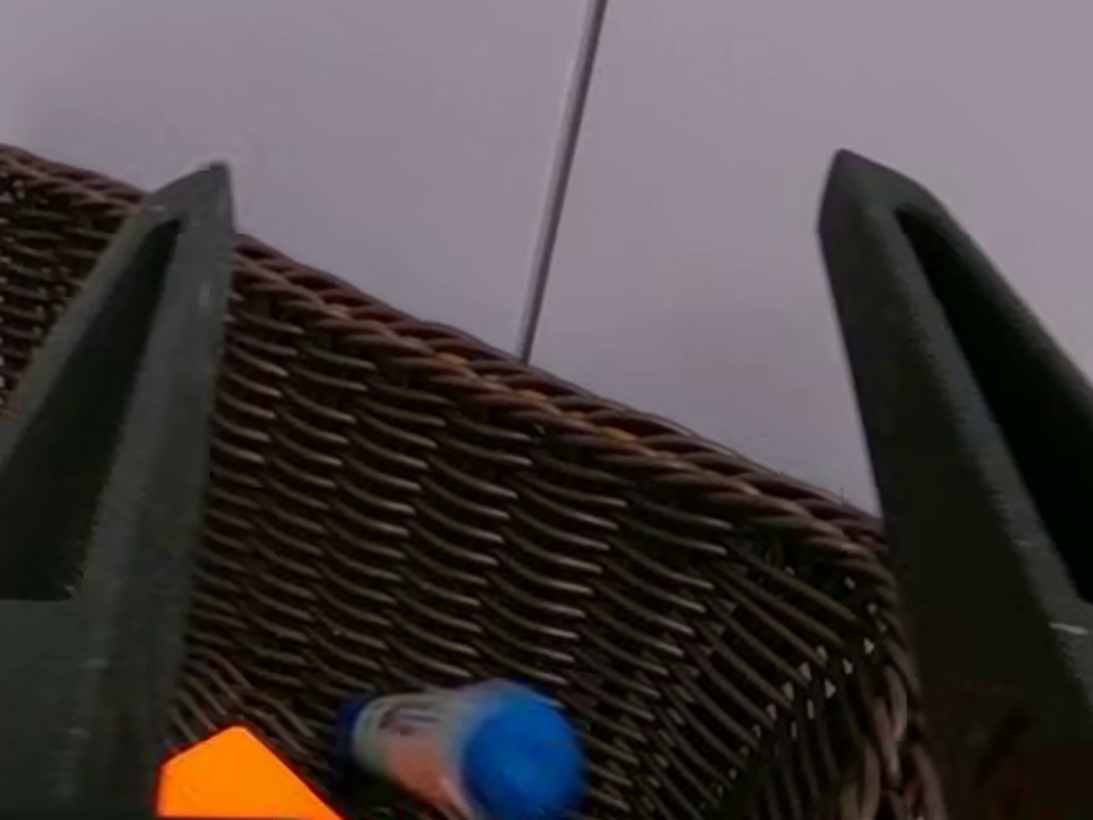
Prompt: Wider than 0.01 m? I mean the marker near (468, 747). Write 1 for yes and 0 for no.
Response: 1

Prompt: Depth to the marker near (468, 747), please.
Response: 258 mm, roughly.

